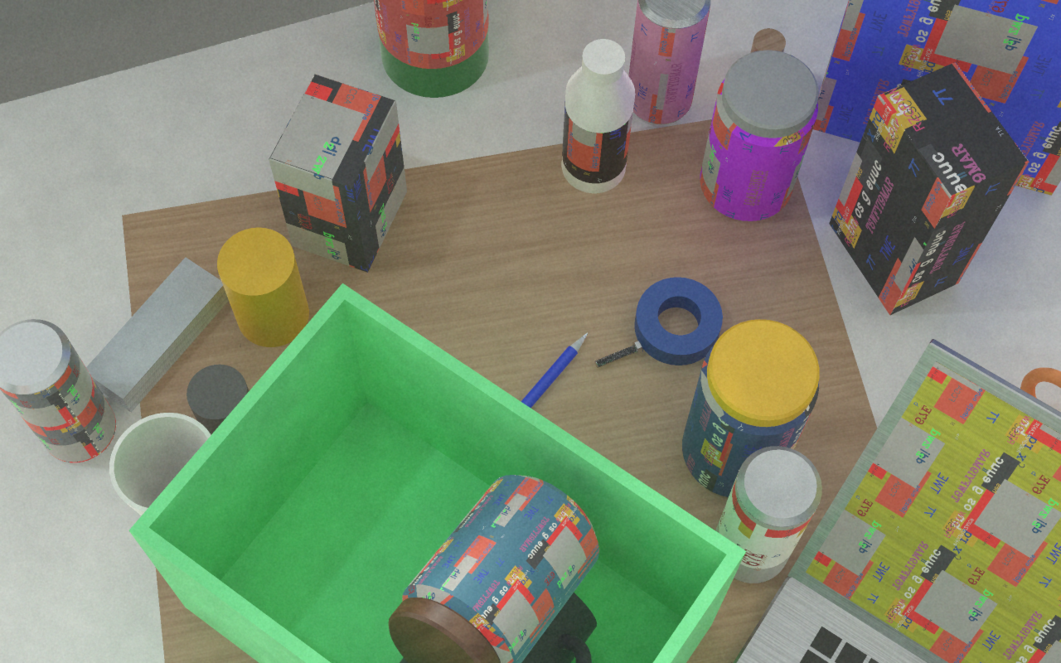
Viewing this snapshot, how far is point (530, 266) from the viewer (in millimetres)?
1157

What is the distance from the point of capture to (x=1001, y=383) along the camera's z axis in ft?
3.025

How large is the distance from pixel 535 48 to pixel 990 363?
0.439 m

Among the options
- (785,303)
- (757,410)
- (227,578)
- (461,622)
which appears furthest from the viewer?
(785,303)

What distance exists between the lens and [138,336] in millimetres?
1101

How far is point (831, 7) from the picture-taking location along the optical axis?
126.5 centimetres

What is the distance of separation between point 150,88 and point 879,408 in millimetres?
624

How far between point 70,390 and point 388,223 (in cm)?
28.2

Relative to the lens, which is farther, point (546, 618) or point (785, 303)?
point (785, 303)

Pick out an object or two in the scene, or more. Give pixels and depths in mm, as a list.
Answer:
- jar [758, 134]: 1067 mm
- box [340, 171]: 1044 mm

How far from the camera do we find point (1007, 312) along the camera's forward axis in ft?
3.759

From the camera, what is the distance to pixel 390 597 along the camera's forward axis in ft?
3.422

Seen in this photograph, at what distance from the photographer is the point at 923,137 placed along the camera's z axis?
1003mm

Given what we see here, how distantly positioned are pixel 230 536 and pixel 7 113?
1.397ft

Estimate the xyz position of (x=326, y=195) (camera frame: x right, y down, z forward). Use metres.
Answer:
(-0.143, -0.095, 1.064)

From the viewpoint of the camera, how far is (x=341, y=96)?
107.0 centimetres

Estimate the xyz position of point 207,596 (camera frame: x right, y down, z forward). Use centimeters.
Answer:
(-19.1, 15.7, 90.2)

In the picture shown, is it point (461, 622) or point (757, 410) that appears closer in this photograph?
point (461, 622)
